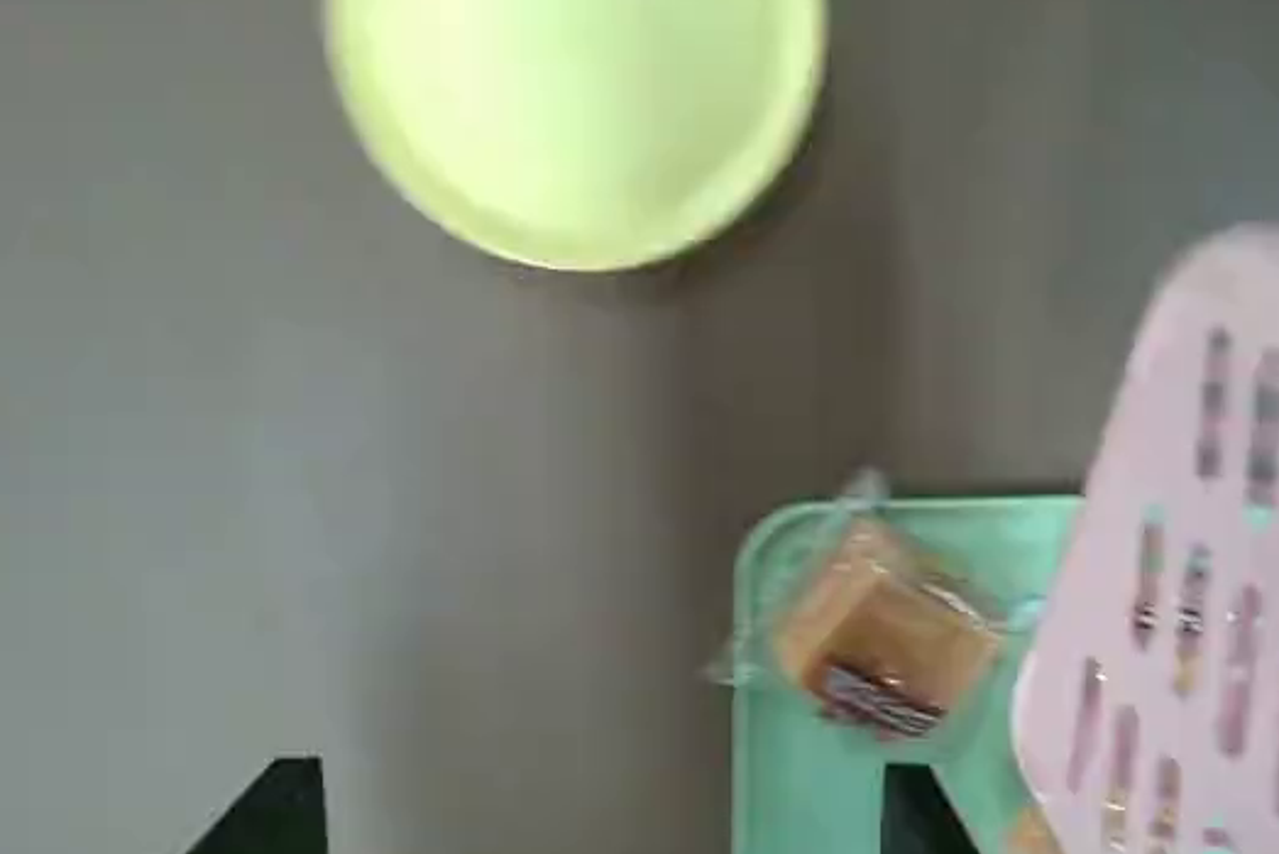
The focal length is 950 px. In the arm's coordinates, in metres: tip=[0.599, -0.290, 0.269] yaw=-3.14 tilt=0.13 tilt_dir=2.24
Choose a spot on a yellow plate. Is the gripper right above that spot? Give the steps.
Yellow plate: pixel (575, 50)
Spot straight below the gripper: (602, 446)
Offset right in the image ≈ -0.007 m
Offset up in the image ≈ 0.162 m
Image right, in the arm's axes = (cos(yaw), sin(yaw)) = (cos(-3.14), sin(-3.14)) = (-1.000, -0.002)
Image up, in the arm's axes = (-sin(yaw), cos(yaw)) = (0.002, -1.000)
Move = offset right × image right + offset up × image up = -0.007 × (-1.000, -0.002) + 0.162 × (0.002, -1.000) = (0.007, -0.162) m
Goal = tip + move = (0.599, -0.290) + (0.007, -0.162) = (0.606, -0.452) m
Distance to move = √(0.007² + (-0.162)²) = 0.162 m
Lined up (within 0.02 m)? 0.162 ≥ 0.02, so no
